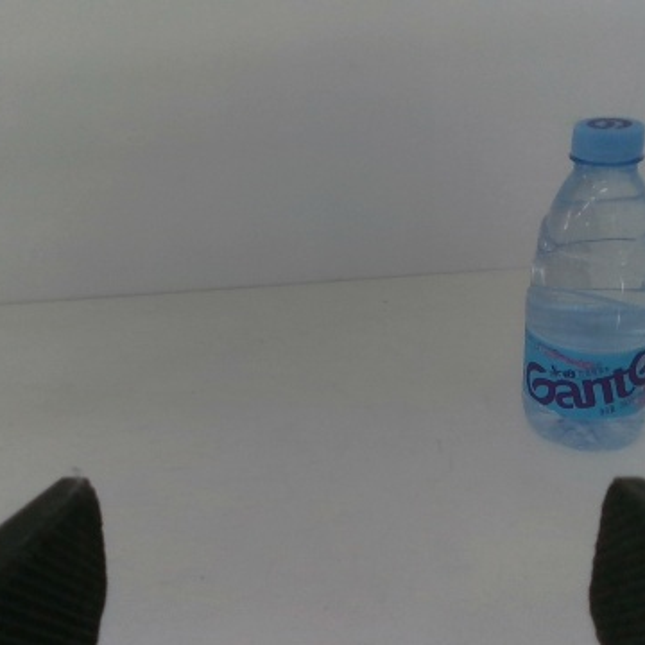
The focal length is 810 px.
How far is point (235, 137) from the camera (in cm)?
57.1
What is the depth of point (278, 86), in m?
0.554
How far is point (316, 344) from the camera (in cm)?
53.7
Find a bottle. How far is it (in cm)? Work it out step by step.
Pixel: (595, 283)
Endpoints: (586, 449), (604, 118)
Apparent span = √((604 - 586)² + (449 - 118)²) = 331 px
Physical span ≈ 15.9 cm
Distance = focal length · physical span / apparent span = 810 · 15.9 / 331 = 38.9 cm
